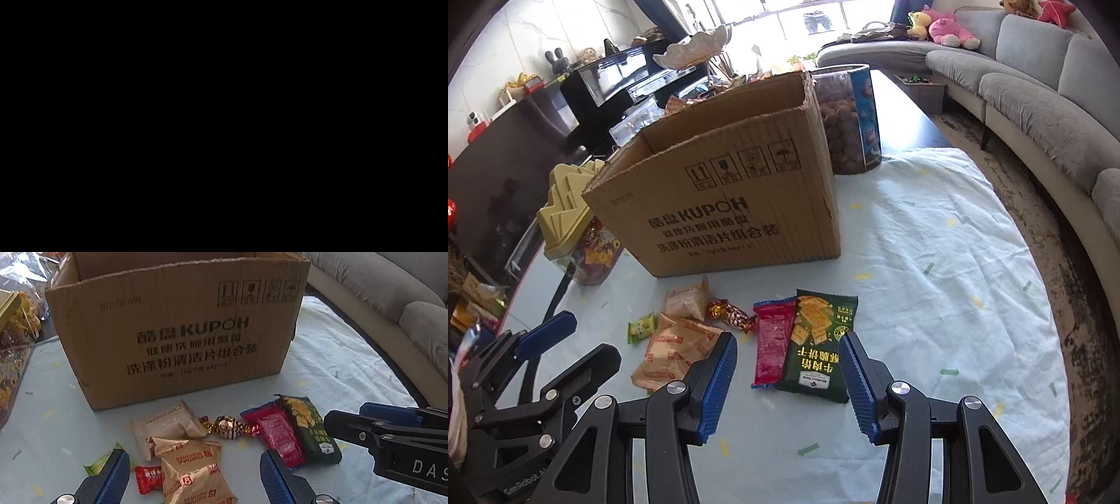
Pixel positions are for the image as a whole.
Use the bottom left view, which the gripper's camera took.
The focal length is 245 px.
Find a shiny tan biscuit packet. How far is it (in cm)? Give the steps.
Location: (193, 482)
Edge pixels: (162, 486), (223, 475)
Size in pixels = sqrt((223 - 162)^2 + (486 - 475)^2) = 62 px
True size ≈ 4.5 cm
Depth = focal length * true size / size in pixels = 245 * 4.5 / 62 = 17.8 cm
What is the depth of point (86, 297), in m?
0.159
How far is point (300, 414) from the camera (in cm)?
22.4
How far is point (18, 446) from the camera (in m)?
0.223
